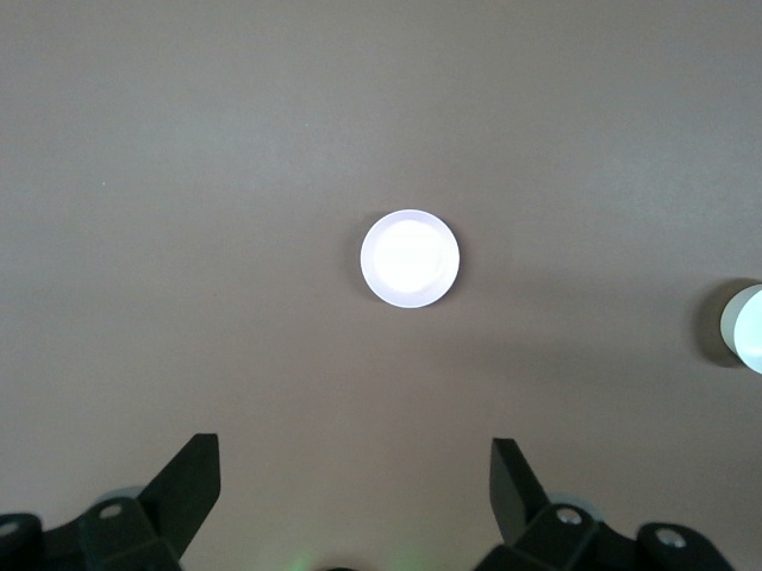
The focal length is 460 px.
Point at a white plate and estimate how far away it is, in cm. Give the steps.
Position in the image: (411, 257)
Edge pixels: (360, 259), (460, 259)
Size in pixels = 460 - 360 = 100 px
Actual size ≈ 12.6 cm
Depth = focal length × actual size / size in pixels = 460 × 12.6 / 100 = 58.0 cm
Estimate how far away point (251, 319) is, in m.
0.632
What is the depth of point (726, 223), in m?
0.571
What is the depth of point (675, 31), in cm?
54.0
